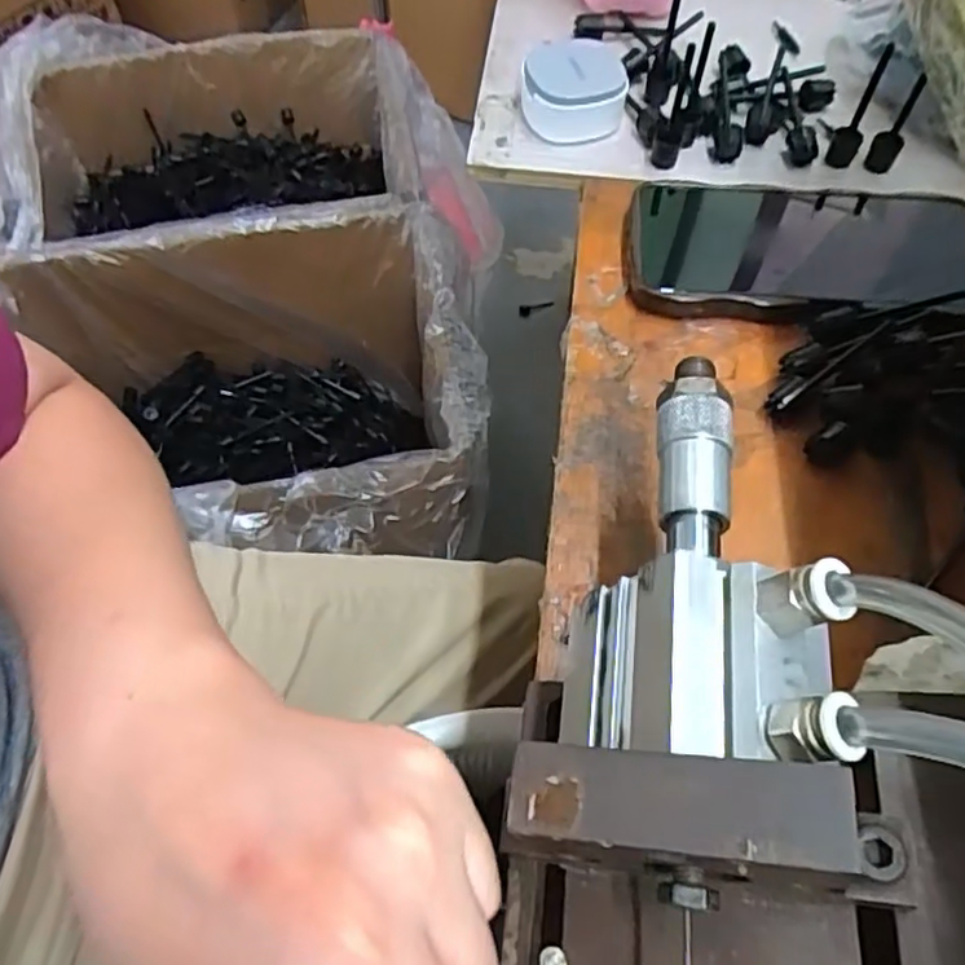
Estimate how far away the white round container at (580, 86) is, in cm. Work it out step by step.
Opposite edges: (519, 91), (628, 91)
True span ≈ 5.9 cm
Apparent span = 628 − 519 = 109 px
Focal length ≈ 770 px
Distance = focal length × true span ÷ apparent span = 770 × 5.9 ÷ 109 = 41.7 cm
